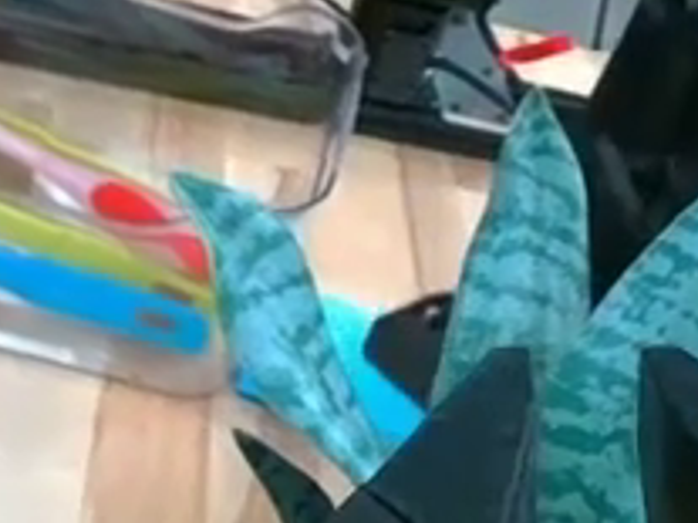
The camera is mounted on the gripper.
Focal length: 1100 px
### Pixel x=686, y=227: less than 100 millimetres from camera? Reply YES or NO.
NO

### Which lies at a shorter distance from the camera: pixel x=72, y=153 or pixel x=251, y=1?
pixel x=72, y=153

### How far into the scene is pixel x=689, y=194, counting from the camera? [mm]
316 millimetres

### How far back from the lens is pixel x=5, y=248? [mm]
458 millimetres

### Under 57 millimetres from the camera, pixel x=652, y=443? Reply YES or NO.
NO

